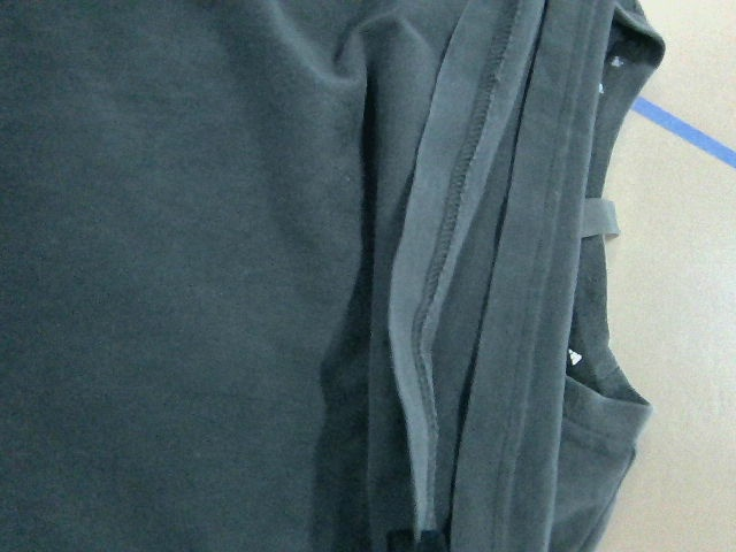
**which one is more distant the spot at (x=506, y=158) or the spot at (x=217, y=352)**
The spot at (x=506, y=158) is the more distant one.

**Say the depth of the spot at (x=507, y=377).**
It's roughly 18.9 centimeters from the lens.

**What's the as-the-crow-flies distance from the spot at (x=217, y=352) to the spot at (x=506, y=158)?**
About 13.1 centimeters, straight-line.

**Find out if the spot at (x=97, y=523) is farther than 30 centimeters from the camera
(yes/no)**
no

